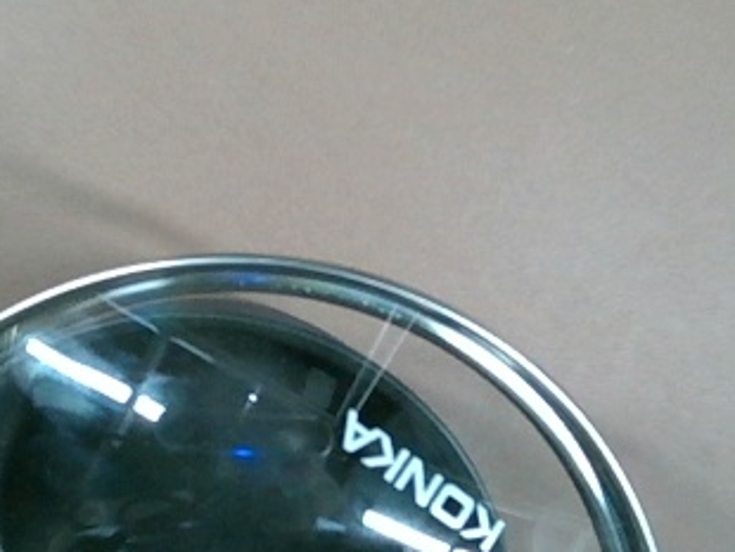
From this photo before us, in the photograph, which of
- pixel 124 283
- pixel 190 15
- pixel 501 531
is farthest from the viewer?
pixel 190 15

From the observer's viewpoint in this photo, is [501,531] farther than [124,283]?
Yes

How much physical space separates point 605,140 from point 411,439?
15.7 cm

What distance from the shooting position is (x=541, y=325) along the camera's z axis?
0.33 metres

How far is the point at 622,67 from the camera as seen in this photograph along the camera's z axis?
1.066 feet

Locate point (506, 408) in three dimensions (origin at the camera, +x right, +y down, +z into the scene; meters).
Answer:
(0.046, 0.045, 0.311)

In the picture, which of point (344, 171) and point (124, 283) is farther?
point (344, 171)

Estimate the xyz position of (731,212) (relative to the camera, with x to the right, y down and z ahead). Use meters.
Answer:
(0.127, -0.022, 0.334)

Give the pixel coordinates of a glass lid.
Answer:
(243,453)

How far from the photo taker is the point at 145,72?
303mm

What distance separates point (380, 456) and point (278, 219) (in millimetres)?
121

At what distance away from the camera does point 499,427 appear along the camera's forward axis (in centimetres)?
30.4

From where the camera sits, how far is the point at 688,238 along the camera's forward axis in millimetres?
333

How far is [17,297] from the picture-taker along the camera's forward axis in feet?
0.99

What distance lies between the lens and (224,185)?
30.9cm

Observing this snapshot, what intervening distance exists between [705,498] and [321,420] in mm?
191

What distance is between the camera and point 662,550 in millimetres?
341

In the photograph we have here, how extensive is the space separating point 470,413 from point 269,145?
0.11 m
